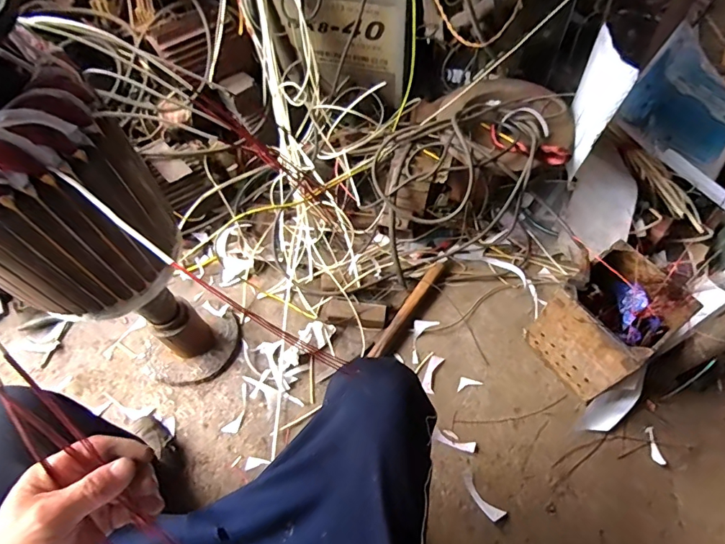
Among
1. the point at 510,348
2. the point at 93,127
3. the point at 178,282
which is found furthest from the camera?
the point at 178,282

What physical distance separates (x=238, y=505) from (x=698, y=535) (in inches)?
32.46

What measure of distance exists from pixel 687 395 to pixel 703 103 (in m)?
0.77

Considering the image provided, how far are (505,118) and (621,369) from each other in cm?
60.5

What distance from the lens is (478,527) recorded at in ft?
2.64

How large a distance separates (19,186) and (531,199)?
1038 mm

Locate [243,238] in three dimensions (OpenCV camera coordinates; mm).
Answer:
(-295, -84, 1115)

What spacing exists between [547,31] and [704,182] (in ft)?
1.82

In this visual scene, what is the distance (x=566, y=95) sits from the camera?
1038 mm

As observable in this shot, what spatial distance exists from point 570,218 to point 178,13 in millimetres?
1066

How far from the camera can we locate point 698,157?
3.656 ft

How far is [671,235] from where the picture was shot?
1.05m

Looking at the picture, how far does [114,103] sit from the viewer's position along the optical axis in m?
1.14

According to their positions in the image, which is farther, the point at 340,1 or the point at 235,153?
the point at 235,153

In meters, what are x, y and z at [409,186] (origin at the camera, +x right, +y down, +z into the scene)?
(0.110, -0.198, 1.026)

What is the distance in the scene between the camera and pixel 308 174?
1.08 m

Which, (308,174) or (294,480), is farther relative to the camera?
(308,174)

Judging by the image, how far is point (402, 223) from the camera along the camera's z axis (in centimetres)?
104.1

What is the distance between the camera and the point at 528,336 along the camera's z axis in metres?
0.97

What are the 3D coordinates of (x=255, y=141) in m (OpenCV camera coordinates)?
(-0.281, -0.346, 1.188)

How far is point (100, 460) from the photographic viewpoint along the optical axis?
1.143ft

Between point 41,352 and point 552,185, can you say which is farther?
point 552,185

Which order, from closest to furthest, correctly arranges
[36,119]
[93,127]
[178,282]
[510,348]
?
[36,119]
[93,127]
[510,348]
[178,282]
